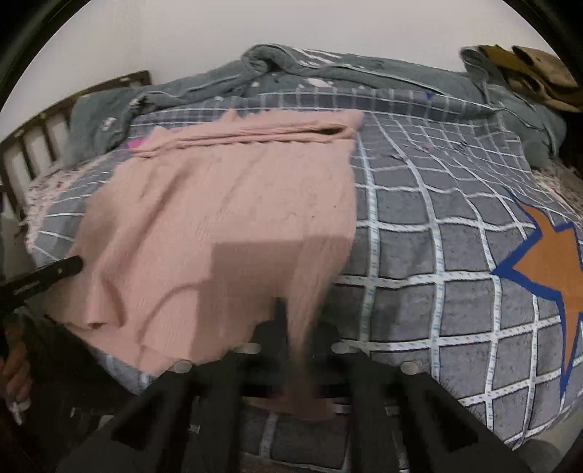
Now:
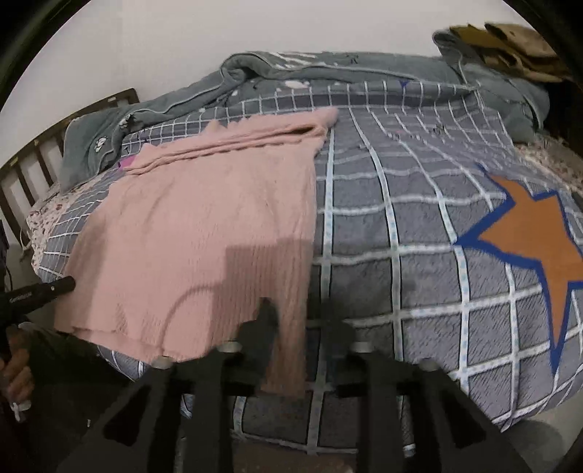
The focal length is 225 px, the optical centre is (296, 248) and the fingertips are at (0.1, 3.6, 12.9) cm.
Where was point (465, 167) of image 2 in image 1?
[497, 192]
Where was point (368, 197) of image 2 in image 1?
[412, 213]
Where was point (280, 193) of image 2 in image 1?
[313, 195]
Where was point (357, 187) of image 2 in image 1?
[399, 200]
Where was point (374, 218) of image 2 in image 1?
[420, 239]
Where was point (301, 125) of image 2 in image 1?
[331, 125]
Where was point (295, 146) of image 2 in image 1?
[325, 146]
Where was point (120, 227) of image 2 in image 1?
[122, 213]
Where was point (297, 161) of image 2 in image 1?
[331, 162]
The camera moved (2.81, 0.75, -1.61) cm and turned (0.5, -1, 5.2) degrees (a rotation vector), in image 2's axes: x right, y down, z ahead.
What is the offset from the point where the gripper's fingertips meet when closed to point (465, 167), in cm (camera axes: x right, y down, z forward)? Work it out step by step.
Same point in image 1: (497, 192)
Lens distortion: too large to triangulate
Estimated depth ≈ 15.9 cm
Right of the camera ≈ 16.2 cm
Down from the camera ≈ -7.7 cm
Offset = (right, down, depth) - fingertips = (16.2, -7.7, 15.9) - (0.1, 3.6, 12.9) = (16.1, -11.3, 3.0) cm
Between the fingers? no
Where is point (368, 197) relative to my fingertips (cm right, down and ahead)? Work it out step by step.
Same point in image 1: (412, 213)
Lens distortion: too large to triangulate
Estimated depth ≈ 16.2 cm
Right of the camera ≈ 5.5 cm
Down from the camera ≈ -3.9 cm
Offset = (right, down, depth) - fingertips = (5.5, -3.9, 16.2) - (0.1, 3.6, 12.9) = (5.4, -7.5, 3.3) cm
Between the fingers? no
